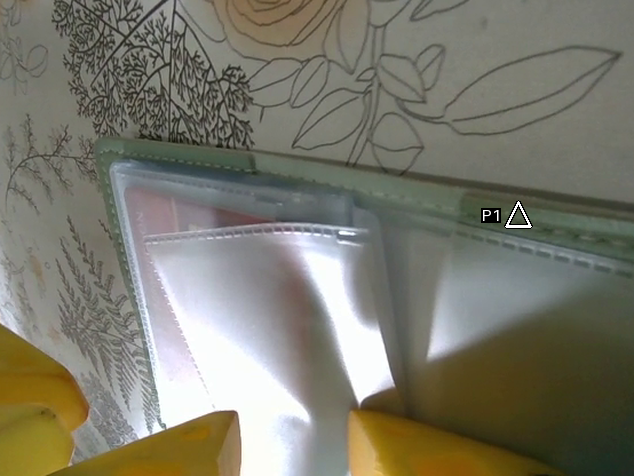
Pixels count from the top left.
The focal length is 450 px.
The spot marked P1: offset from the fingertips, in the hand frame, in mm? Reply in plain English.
Shift 30 mm right, 52 mm up and 12 mm back.
